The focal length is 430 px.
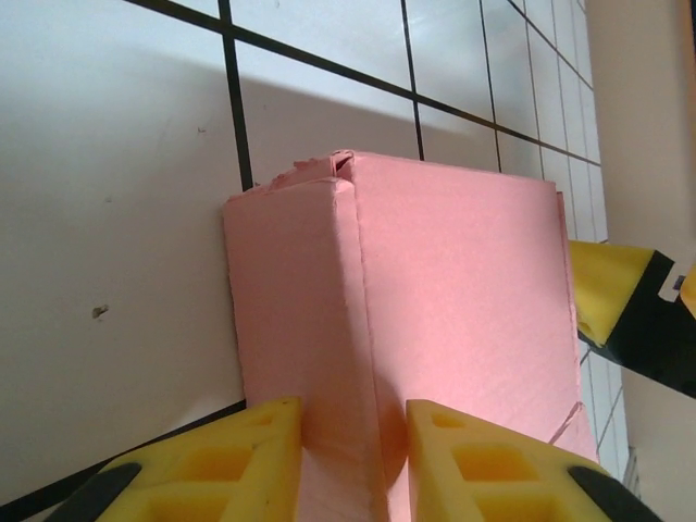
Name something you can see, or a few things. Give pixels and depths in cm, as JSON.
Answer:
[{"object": "box", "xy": [435, 283], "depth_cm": 10.7}]

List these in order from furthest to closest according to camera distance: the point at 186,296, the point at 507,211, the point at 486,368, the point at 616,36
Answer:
1. the point at 616,36
2. the point at 507,211
3. the point at 486,368
4. the point at 186,296

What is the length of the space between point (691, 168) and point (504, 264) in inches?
23.40

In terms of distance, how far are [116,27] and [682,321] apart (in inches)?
10.70

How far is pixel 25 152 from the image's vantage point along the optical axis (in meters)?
0.078

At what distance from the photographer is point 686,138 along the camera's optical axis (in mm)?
560

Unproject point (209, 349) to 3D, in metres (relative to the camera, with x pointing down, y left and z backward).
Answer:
(0.021, 0.033, -0.105)

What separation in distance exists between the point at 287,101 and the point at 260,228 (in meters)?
0.053

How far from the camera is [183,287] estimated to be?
0.101 meters

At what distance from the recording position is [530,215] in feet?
0.529

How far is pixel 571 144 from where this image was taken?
0.441 metres

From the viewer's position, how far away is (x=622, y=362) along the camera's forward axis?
0.775 feet

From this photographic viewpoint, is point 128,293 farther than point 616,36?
No

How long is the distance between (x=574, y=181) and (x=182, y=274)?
443mm

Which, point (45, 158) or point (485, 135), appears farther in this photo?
point (485, 135)

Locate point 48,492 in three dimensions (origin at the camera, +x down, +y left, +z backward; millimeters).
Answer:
(42, 54, -78)

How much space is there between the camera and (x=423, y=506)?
0.072 meters

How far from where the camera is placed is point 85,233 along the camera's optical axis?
0.085 meters
